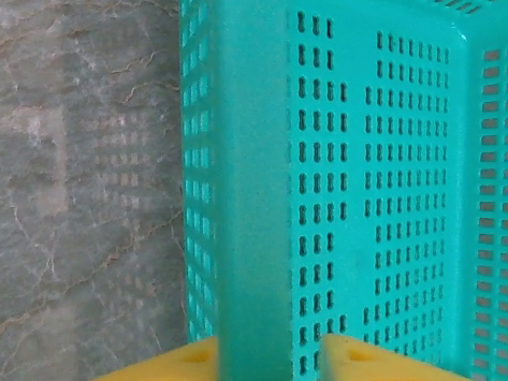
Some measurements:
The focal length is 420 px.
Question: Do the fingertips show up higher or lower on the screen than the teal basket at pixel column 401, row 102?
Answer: In the camera image, the fingertips appear lower than the teal basket at pixel column 401, row 102.

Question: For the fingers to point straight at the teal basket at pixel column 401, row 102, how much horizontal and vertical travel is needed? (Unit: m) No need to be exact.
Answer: Just 0.07 metres right and 0.02 metres up.

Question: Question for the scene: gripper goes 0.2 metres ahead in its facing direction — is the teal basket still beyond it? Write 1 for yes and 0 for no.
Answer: 0

